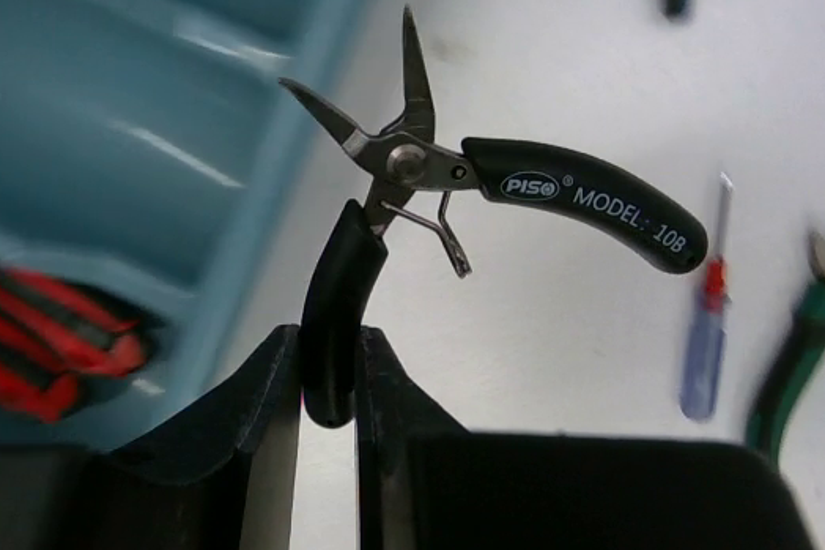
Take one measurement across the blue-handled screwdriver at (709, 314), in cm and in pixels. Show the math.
Actual span ~ 12.4 cm
Endpoints: (695, 419), (729, 180)
Span in pixels = sqrt((729 - 695)**2 + (419 - 180)**2) = 241 px
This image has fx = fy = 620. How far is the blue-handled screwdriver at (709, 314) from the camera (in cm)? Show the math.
Depth = focal length * actual span / span in pixels = 620 * 12.4 / 241 = 31.9 cm
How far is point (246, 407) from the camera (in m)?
0.09
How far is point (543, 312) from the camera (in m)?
0.33
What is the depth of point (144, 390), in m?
0.35
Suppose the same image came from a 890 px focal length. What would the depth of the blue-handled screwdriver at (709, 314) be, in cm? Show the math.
Depth = focal length * actual span / span in pixels = 890 * 12.4 / 241 = 45.8 cm
